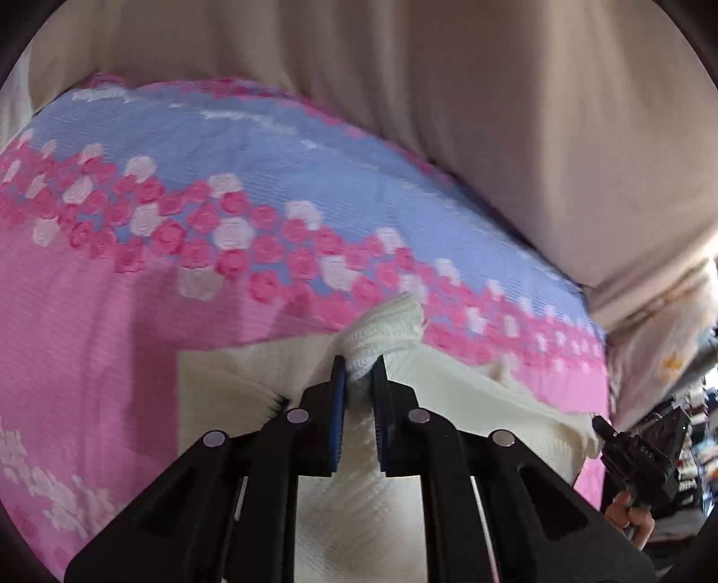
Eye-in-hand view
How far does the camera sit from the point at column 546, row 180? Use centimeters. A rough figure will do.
37
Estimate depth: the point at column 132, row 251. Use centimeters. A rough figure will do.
18
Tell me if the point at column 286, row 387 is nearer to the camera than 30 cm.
yes
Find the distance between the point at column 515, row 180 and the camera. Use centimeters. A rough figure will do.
41
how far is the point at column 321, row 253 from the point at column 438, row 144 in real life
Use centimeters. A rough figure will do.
33
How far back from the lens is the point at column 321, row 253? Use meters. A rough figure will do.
0.28
